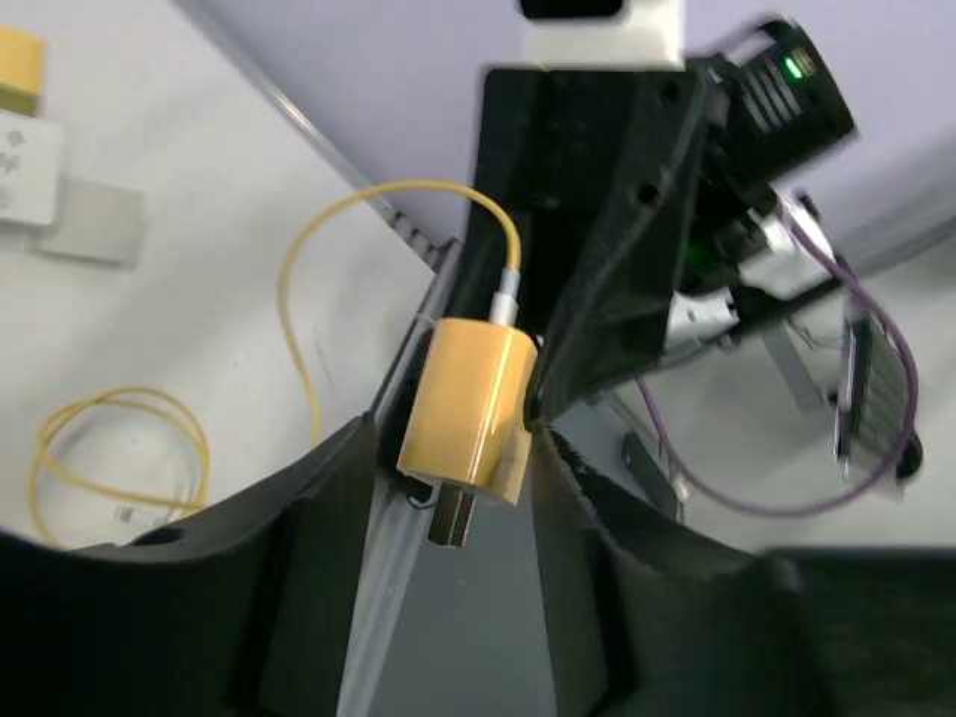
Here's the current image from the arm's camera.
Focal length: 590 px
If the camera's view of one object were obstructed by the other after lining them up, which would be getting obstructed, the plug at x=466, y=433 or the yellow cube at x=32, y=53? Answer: The yellow cube.
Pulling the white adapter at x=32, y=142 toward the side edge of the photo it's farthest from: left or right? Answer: Right.
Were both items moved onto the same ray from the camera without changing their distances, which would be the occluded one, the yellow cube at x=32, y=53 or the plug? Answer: The yellow cube.
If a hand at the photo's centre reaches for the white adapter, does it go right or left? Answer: Left.
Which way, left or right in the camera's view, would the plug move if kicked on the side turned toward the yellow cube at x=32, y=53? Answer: Right.
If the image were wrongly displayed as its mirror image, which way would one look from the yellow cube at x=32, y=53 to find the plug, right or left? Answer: Left.
